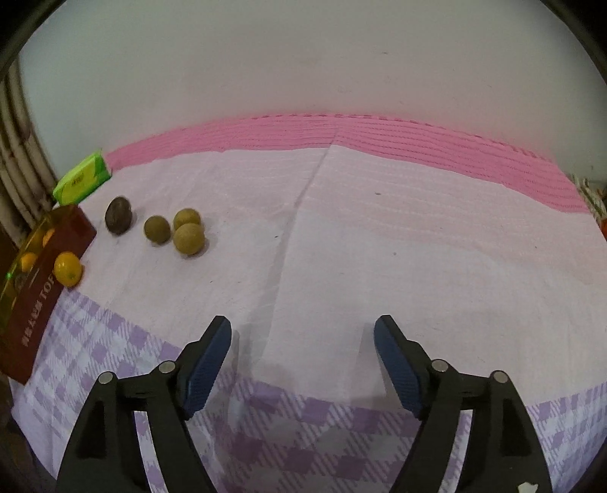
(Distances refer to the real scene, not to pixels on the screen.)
the point at (318,437) distance from the point at (105,205) = 37.9 centimetres
the point at (236,387) distance from the point at (460,314) = 13.4 centimetres
the point at (228,423) distance from the point at (479,183) = 31.3 centimetres
lens-to-point at (460,314) distance = 11.6 centimetres
the point at (318,437) depth = 8.4 centimetres
range to the point at (190,422) = 8.9 centimetres
sensor-to-point at (479,183) distance = 20.3 centimetres
the point at (236,387) depth from viewpoint = 10.3 centimetres
